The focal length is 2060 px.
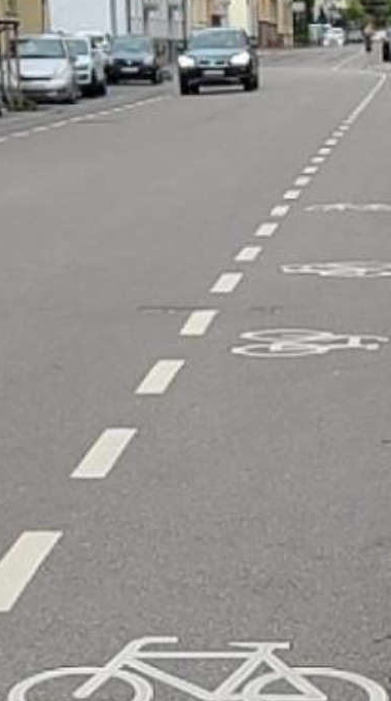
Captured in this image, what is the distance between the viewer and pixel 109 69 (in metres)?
68.4

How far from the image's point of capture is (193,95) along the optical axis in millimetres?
57473

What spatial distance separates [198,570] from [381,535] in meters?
0.79

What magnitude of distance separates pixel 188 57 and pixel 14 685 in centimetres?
5382

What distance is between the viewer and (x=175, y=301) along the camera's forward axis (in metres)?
13.4

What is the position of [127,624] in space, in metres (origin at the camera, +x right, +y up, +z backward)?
(-0.20, -0.81, -6.05)

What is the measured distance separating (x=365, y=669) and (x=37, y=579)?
1395mm

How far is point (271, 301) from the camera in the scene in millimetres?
13448

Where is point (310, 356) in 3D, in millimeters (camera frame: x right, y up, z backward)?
(618, -33, -11092)

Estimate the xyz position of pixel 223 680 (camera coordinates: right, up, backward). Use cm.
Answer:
(8, -89, -552)

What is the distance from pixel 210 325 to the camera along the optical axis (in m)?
12.3

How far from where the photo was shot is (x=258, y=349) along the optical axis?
448 inches

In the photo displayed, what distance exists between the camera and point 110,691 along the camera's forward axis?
5.43 metres

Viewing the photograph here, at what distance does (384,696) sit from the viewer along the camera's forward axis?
5.40 metres

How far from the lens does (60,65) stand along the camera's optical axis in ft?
175
